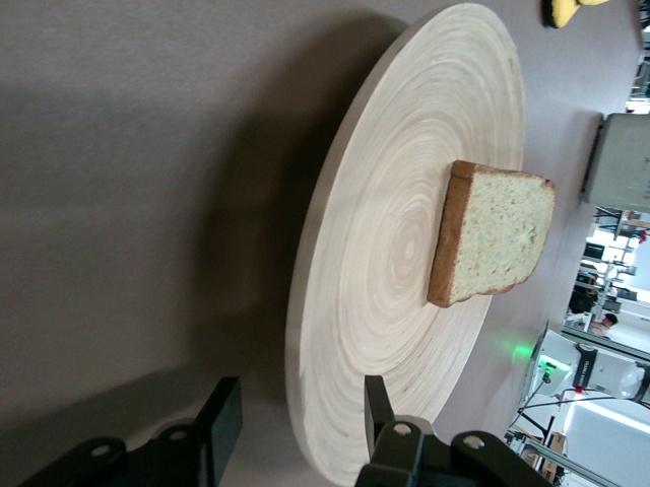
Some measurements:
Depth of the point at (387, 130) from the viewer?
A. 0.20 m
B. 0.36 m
A.
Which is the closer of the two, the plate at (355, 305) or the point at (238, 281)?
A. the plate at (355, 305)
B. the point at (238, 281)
B.
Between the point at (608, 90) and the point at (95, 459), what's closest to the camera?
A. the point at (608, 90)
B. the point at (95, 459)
B.
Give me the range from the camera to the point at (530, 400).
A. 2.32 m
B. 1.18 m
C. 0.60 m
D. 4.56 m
B.
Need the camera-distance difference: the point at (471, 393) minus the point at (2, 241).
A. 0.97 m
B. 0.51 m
B.
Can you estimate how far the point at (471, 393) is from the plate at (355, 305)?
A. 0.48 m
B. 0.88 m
A.
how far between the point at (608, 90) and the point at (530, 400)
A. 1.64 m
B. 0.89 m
B.
